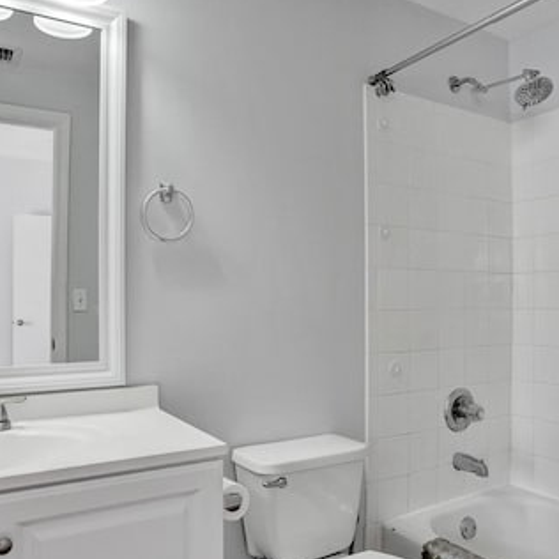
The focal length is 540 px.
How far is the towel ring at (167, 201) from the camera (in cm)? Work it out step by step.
Edges: (167, 183), (167, 243)
Actual size ≈ 18.1 cm
Apparent size = 243 - 183 = 60 px
Distance from the camera = focal length * actual size / apparent size = 540 * 18.1 / 60 = 162.9 cm
